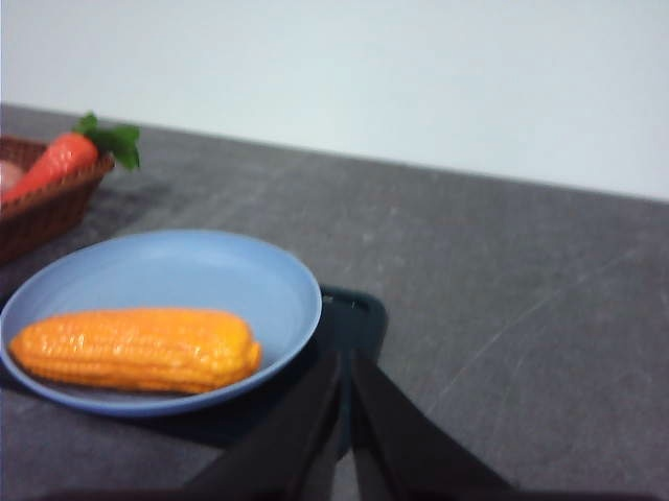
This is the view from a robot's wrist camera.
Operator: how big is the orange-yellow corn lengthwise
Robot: Roughly 13.7 centimetres.
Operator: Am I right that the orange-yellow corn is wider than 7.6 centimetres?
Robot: no
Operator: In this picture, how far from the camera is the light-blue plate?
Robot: It's 39.6 centimetres away.
